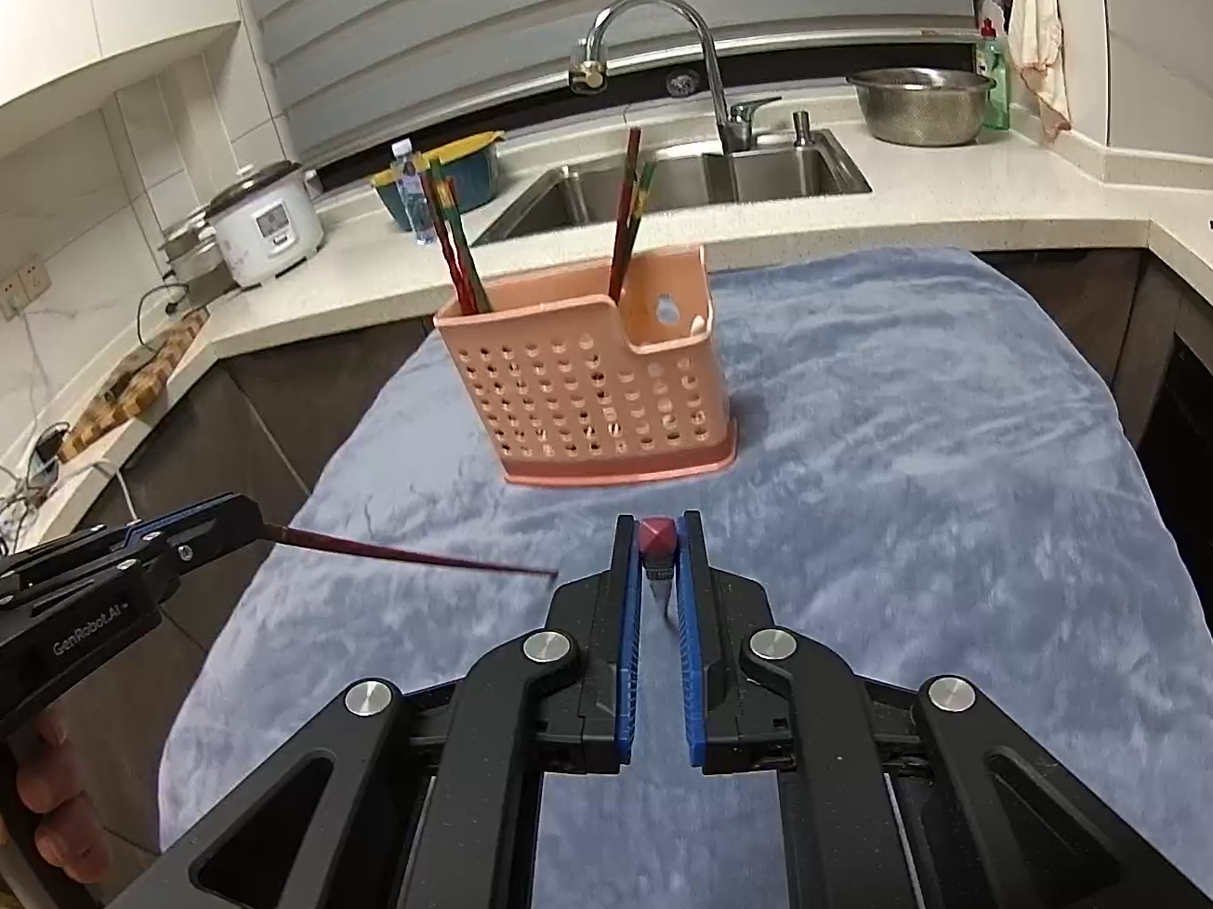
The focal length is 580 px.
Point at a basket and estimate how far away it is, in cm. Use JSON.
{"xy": [587, 393], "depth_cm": 37.7}
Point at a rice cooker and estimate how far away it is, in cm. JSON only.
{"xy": [267, 226], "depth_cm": 95.3}
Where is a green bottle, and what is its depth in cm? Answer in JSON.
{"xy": [990, 58], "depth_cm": 82.2}
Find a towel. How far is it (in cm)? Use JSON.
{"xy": [1036, 37], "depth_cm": 61.3}
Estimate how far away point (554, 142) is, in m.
1.134
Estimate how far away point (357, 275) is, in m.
0.855
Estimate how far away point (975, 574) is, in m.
0.280
